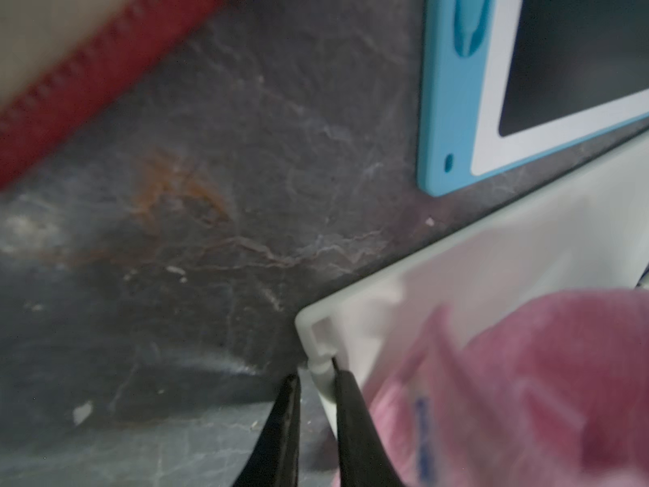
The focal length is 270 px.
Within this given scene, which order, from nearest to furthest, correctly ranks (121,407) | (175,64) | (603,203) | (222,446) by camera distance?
(175,64) → (121,407) → (222,446) → (603,203)

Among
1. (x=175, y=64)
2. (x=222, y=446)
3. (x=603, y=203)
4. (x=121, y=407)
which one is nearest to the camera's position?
(x=175, y=64)

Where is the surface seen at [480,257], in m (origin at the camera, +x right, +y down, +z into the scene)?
(0.060, 0.005, 0.109)

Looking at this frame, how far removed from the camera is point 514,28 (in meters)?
0.068

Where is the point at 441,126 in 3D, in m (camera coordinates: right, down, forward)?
(0.030, -0.028, 0.071)

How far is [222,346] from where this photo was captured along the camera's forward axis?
0.246ft

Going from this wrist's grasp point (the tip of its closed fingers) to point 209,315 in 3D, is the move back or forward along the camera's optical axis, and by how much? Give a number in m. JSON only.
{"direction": "back", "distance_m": 0.027}

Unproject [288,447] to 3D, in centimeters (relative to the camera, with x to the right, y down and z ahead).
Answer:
(-1.0, 4.9, 7.1)

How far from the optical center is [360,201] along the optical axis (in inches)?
2.92

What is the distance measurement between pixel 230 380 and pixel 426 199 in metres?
0.079

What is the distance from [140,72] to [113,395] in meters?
0.070

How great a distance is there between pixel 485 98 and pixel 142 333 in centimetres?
10.3

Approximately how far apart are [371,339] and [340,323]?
18mm

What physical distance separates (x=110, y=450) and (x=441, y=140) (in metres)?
0.119

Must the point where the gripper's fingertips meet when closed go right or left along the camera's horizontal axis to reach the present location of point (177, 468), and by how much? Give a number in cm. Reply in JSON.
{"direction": "left", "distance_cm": 4.4}

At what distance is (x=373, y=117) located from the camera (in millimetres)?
65

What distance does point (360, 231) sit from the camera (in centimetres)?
7.9

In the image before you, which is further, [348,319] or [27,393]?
[348,319]

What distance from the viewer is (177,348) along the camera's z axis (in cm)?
6.9

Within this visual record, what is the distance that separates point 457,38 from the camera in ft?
0.204

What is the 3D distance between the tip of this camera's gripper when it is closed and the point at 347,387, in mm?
17

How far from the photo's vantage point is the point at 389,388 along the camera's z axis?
115 millimetres

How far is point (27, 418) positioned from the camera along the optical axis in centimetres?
5.9

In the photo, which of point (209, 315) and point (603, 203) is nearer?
point (209, 315)

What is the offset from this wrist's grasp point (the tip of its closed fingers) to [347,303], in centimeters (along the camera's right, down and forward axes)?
(1.1, -3.1, -1.0)

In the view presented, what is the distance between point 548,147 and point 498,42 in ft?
0.155
